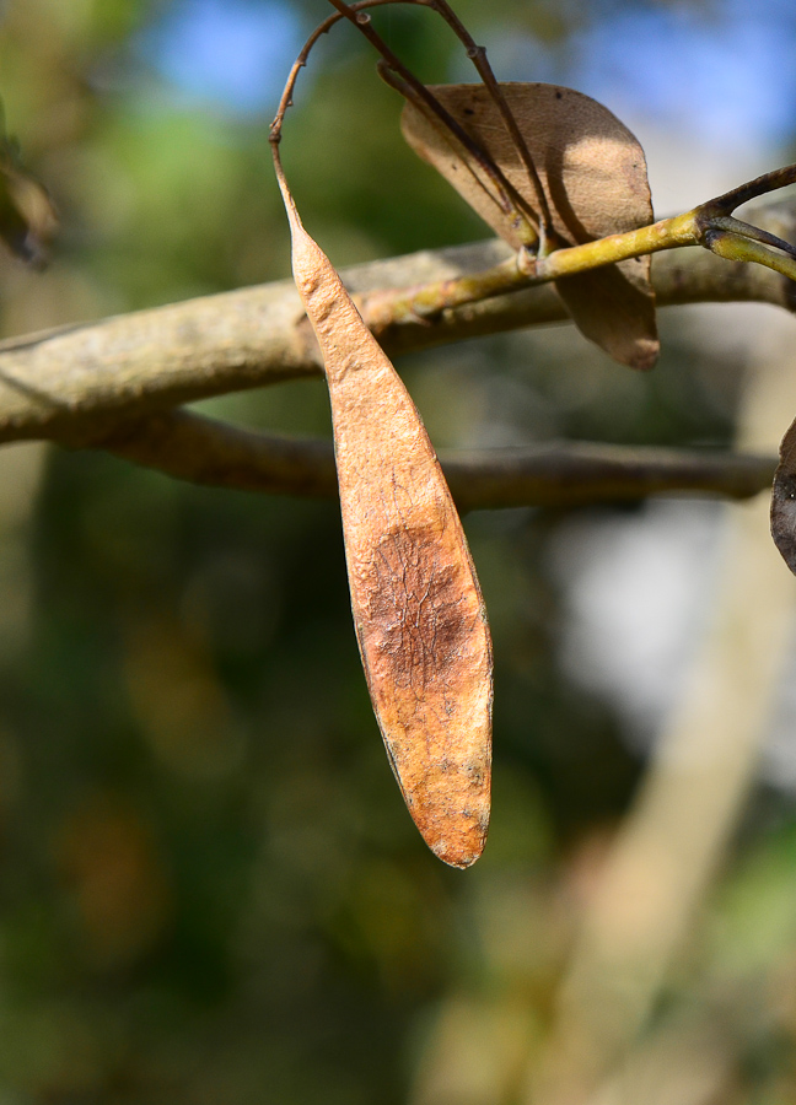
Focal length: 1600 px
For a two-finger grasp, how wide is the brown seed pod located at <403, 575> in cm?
1.2 cm
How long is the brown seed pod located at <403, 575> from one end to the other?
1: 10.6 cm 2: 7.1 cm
2: 7.1 cm
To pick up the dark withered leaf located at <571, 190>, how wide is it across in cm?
1.9 cm
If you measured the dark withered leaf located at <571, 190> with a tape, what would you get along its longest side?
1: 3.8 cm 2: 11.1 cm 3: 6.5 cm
1: 3.8 cm
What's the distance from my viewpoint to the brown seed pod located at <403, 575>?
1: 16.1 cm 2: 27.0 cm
1: 16.1 cm
